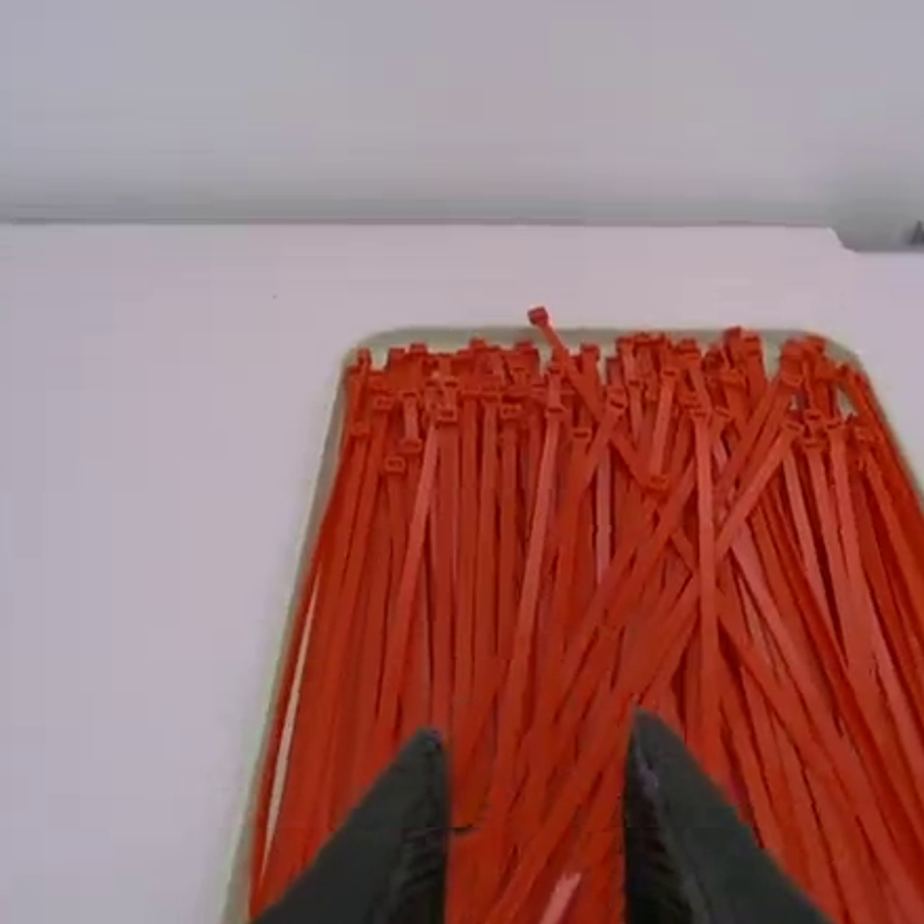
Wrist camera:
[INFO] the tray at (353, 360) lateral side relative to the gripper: Left
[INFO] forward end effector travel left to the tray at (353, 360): 12.7 in
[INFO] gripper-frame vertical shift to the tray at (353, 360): 2.4 in down
